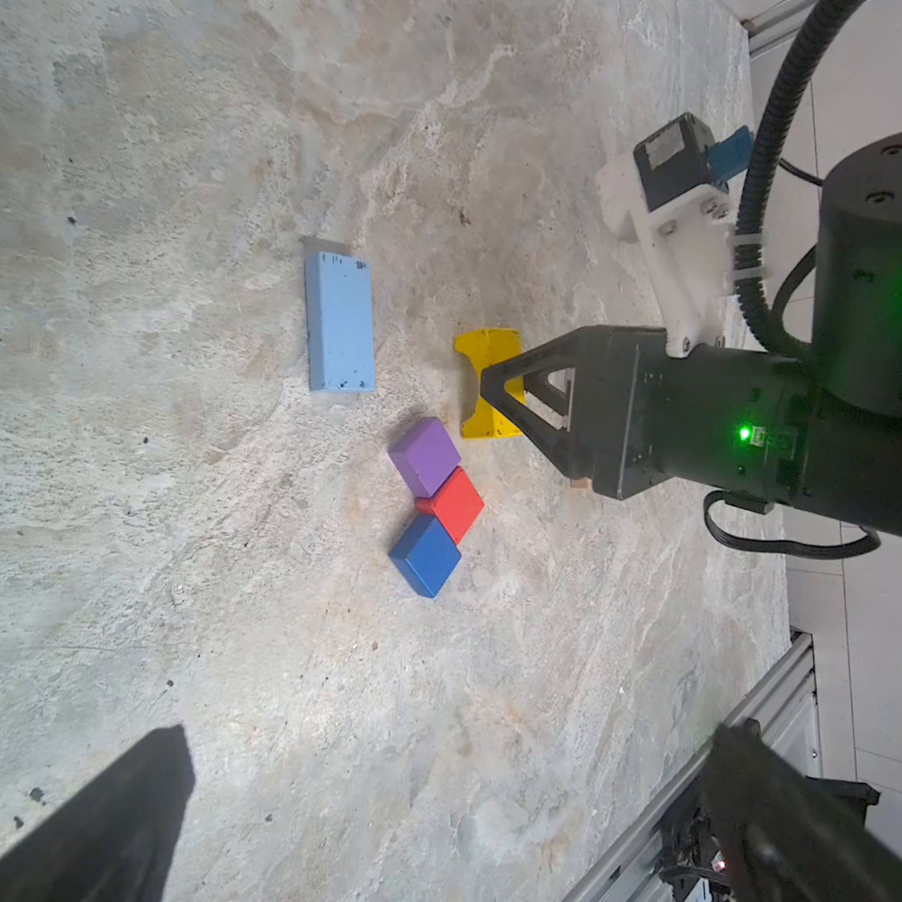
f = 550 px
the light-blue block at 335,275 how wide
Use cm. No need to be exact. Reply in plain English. Around 3 cm across.
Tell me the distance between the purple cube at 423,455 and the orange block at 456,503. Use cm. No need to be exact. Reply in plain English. Approximately 3 cm.
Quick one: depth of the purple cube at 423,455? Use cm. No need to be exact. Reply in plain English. Roughly 30 cm.
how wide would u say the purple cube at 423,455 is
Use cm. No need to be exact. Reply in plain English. Close to 3 cm.
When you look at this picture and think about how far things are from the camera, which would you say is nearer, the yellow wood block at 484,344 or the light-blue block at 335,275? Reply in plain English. The light-blue block is in front.
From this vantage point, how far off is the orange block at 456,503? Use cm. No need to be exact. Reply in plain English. The camera is 31 cm from the orange block at 456,503.
